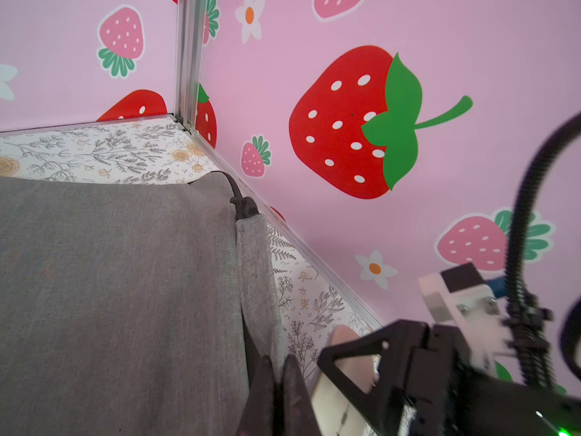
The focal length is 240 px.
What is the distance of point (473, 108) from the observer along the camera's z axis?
0.244 m

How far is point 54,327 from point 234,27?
0.431m

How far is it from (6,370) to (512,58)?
44.1 centimetres

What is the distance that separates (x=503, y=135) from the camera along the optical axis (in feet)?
0.775

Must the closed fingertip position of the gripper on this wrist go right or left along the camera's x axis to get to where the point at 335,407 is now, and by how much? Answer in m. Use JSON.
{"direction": "right", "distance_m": 0.033}

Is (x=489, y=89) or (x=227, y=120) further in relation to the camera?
(x=227, y=120)

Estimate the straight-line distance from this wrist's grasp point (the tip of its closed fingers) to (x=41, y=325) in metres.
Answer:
0.198

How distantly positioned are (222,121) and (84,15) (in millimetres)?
228

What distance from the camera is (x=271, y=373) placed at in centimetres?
8.1

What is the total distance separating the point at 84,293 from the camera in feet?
0.632

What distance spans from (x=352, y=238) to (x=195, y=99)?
412mm

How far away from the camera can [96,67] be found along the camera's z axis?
14.84 inches

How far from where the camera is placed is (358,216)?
1.189ft

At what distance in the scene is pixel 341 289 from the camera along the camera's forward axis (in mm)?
373

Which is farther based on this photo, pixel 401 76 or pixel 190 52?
pixel 190 52

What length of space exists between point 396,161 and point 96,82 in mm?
475

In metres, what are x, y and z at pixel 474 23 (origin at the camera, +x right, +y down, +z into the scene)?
(0.161, -0.159, 0.226)

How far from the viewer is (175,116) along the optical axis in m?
0.515

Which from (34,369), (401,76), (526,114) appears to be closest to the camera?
(34,369)

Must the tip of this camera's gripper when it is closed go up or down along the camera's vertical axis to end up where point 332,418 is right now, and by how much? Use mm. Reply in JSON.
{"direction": "down", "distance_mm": 66}

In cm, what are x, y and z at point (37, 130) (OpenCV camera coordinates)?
(-36.8, -11.9, 34.1)

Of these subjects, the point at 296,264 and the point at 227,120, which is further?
the point at 227,120

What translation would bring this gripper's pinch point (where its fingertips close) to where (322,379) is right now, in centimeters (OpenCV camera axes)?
(2.6, 5.3, 7.5)

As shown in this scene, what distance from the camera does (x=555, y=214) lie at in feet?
0.762

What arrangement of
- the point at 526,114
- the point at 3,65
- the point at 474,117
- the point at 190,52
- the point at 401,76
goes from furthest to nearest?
the point at 190,52 > the point at 3,65 > the point at 401,76 > the point at 474,117 > the point at 526,114

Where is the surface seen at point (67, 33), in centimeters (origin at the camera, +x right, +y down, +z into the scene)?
(-31.0, -24.0, 33.2)

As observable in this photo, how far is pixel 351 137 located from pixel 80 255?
0.323m
